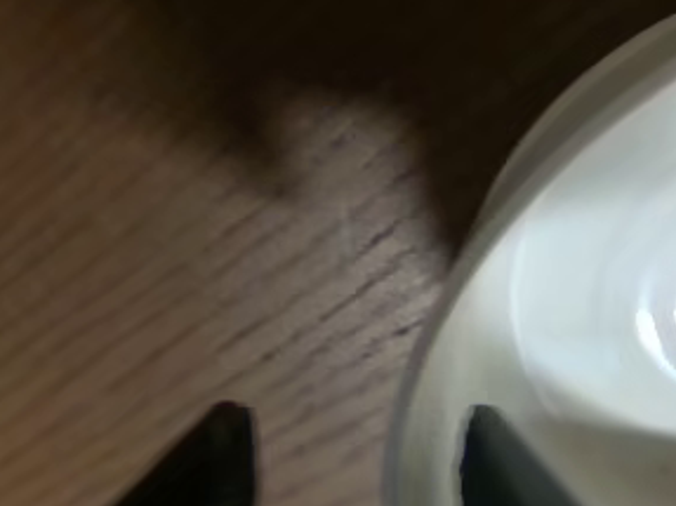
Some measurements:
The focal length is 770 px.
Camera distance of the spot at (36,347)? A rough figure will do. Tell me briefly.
In camera coordinates, the spot at (36,347) has a depth of 14 centimeters.
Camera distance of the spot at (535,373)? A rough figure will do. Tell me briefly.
In camera coordinates, the spot at (535,373) has a depth of 12 centimeters.
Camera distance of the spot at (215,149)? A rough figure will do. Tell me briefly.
In camera coordinates, the spot at (215,149) has a depth of 12 centimeters.
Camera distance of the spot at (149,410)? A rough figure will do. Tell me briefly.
In camera coordinates, the spot at (149,410) has a depth of 14 centimeters.
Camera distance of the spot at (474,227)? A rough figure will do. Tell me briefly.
In camera coordinates, the spot at (474,227) has a depth of 12 centimeters.
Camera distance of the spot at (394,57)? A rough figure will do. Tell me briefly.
In camera coordinates, the spot at (394,57) has a depth of 11 centimeters.
